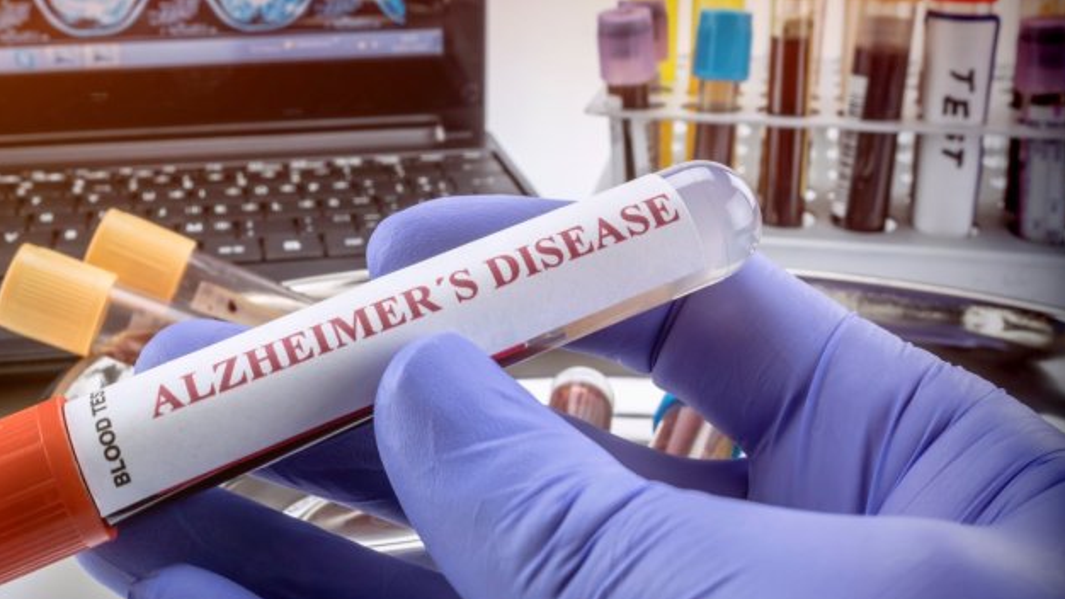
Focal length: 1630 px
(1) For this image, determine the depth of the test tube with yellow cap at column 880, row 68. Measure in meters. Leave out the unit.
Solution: 0.403
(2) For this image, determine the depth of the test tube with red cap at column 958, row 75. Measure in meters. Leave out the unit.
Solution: 0.395
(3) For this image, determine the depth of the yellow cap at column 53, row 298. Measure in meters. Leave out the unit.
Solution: 0.309
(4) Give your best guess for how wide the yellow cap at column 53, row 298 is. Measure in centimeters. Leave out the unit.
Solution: 1.7
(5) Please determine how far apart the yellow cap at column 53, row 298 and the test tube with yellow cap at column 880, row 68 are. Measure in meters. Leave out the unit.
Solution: 0.213
